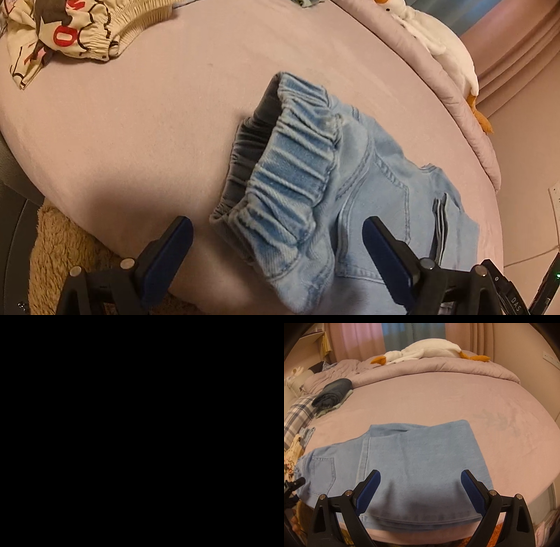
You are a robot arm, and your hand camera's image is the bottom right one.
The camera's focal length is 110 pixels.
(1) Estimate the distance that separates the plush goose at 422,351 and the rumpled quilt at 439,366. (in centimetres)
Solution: around 22.5 centimetres
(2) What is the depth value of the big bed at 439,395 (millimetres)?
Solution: around 326 millimetres
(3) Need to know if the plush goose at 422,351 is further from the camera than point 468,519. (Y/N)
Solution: Y
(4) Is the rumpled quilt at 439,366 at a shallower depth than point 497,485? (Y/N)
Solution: N
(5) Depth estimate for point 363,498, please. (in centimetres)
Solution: around 6.6 centimetres
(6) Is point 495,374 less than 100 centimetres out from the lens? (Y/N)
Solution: Y
